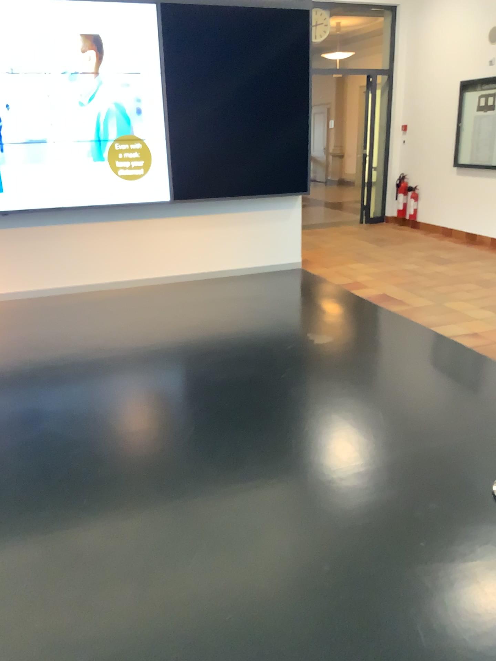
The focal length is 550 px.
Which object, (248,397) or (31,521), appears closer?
(31,521)

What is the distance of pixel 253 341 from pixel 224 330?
1.13ft

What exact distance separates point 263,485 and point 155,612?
79 centimetres

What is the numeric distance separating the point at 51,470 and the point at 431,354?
261 cm

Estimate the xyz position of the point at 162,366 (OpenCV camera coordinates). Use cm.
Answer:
(-58, 30, 383)

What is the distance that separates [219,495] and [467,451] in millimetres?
1247

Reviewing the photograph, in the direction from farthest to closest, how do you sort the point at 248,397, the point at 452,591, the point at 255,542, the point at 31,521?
the point at 248,397 → the point at 31,521 → the point at 255,542 → the point at 452,591

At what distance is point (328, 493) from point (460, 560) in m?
0.60

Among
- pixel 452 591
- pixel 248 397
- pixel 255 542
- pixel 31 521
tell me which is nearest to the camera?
pixel 452 591

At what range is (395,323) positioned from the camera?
4559 mm

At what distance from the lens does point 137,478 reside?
2576mm

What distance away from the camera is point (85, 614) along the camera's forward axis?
185 centimetres

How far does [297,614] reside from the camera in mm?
1826

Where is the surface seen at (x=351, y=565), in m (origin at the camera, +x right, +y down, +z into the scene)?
(0.38, 0.89, 2.02)

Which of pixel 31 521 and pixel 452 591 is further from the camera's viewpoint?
pixel 31 521

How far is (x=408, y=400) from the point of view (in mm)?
3258

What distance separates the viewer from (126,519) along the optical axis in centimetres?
230

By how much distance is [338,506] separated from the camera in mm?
2350

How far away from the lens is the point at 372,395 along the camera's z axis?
3.33m

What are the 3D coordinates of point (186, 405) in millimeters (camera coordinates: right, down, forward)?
(-360, 485, 3270)

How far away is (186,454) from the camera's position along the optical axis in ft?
9.06

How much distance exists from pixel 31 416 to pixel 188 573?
64.2 inches
